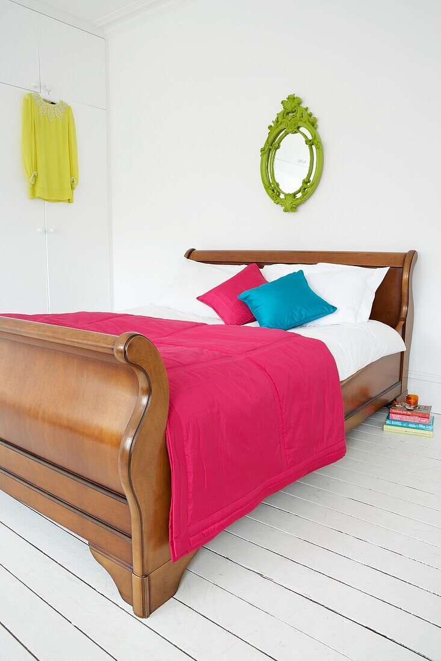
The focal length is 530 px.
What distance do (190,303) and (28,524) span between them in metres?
1.73

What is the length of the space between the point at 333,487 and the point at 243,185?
2412 mm

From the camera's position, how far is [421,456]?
2.53 meters

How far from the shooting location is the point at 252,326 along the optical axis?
9.34ft

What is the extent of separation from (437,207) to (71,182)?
2.90 meters

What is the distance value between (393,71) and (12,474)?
2.90 meters

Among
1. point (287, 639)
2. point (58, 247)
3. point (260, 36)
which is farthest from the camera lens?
point (58, 247)

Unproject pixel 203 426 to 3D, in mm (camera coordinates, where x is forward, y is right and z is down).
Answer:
(1533, -48, 275)

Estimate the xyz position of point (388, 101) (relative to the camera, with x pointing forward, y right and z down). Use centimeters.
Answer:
(312, 98, -134)

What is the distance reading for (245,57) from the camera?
12.4 feet

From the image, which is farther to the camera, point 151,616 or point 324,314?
point 324,314

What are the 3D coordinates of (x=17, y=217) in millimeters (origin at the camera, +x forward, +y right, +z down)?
(4133, -1572, -872)

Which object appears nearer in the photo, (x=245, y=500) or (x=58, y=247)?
(x=245, y=500)

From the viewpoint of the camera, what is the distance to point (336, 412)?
7.20 ft

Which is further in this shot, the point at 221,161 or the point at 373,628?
the point at 221,161

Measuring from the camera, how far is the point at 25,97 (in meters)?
4.11

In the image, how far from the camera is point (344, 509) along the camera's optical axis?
2.04 metres

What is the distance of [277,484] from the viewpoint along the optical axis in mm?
1869

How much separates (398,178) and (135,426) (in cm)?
247

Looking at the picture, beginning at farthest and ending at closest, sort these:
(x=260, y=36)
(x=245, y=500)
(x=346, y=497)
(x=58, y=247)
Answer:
(x=58, y=247) → (x=260, y=36) → (x=346, y=497) → (x=245, y=500)

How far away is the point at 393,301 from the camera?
3104 millimetres

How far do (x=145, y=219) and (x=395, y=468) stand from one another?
307 cm

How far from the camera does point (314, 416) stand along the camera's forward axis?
2.07 metres
